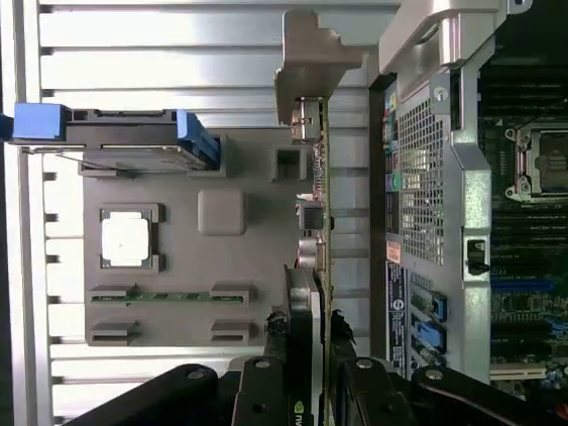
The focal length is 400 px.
### The surface at (360, 45) and the surface at (527, 425): which of them is farther from the lens?
surface at (360, 45)

### The surface at (412, 192) and the surface at (524, 118): which of them is farther from the lens?
surface at (524, 118)

### The holder located at (178, 260) and the surface at (426, 404): which of them is farther from the lens?
holder located at (178, 260)

### The surface at (424, 29) and the surface at (92, 388): which of them is farther from the lens?
surface at (92, 388)

### what's the real distance the holder located at (178, 260) to the surface at (527, 425)
(in mm) Roughly is fine. Number only.
334

